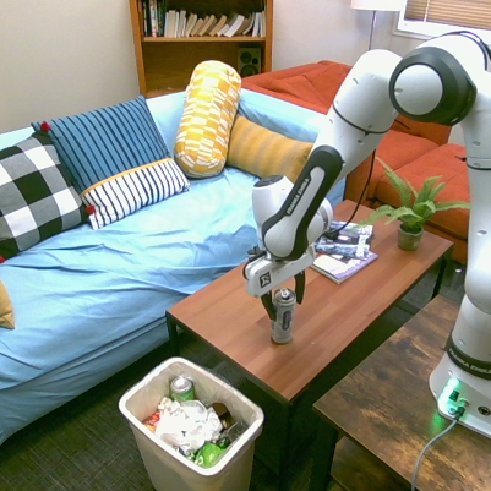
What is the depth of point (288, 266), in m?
1.145
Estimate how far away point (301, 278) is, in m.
1.200
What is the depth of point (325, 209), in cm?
100.7
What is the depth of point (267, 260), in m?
1.105
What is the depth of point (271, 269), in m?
1.115
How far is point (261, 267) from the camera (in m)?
1.090
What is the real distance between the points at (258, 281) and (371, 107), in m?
0.464
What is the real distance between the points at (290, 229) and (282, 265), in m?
0.220
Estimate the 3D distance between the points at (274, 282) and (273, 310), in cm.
7.9
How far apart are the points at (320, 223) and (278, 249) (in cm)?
10.7
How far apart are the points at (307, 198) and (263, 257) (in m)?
0.256
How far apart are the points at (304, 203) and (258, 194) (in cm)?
16.5
